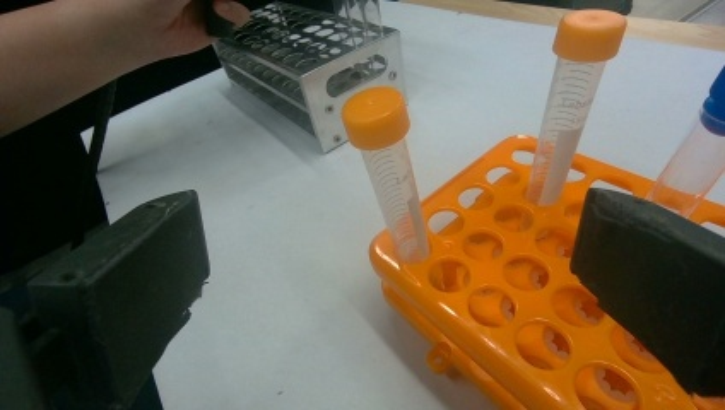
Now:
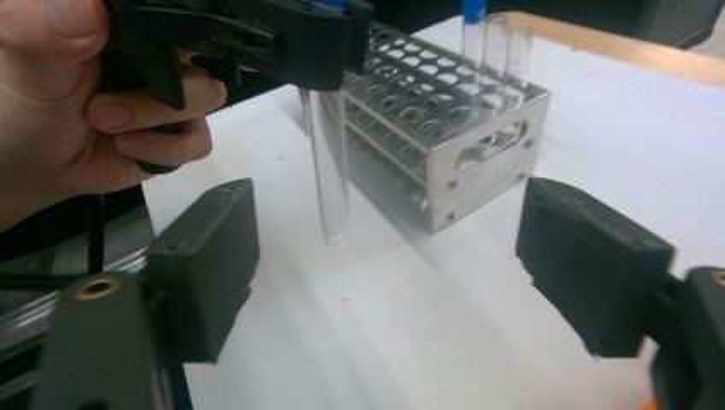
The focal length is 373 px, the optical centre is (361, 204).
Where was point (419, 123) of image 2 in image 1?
[296, 62]
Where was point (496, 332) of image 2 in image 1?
[362, 207]
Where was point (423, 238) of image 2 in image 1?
[316, 158]
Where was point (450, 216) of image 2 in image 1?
[336, 138]
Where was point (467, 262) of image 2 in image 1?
[348, 168]
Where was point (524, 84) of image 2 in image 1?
[380, 28]
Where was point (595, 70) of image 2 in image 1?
[471, 26]
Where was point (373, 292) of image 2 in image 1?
[274, 198]
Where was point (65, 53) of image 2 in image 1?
out of view
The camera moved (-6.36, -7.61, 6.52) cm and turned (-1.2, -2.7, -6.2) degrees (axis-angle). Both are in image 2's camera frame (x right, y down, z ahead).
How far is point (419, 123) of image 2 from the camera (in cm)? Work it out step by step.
Match in image 1: (296, 62)
Lens distortion: small
Without the rotation = (296, 62) rotated by (1.2, 2.7, 6.2) degrees = (330, 49)
Parallax in x = 330 - 419 = -89 px
Pixels from centre = 330 - 361 = -31 px
Depth = (focal length * move right - pixels from centre * move ahead) / parallax = (373 * (-6.36) - (-31) * 6.52) / (-89) = (-2372.28 - (-202.12)) / (-89) = -2170.16 / (-89) = 24.4 cm
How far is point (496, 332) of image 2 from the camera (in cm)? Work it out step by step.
Match in image 1: (362, 207)
Lens distortion: small
Without the rotation = (362, 207) rotated by (1.2, 2.7, 6.2) degrees = (380, 200)
Parallax in y = 200 - 332 = -132 px
Pixels from centre = 200 - 204 = -4 px
Depth = (focal length * move down - pixels from centre * move ahead) / parallax = (373 * (-7.61) - (-4) * 6.52) / (-132) = (-2838.53 - (-26.08)) / (-132) = -2812.45 / (-132) = 21.3 cm
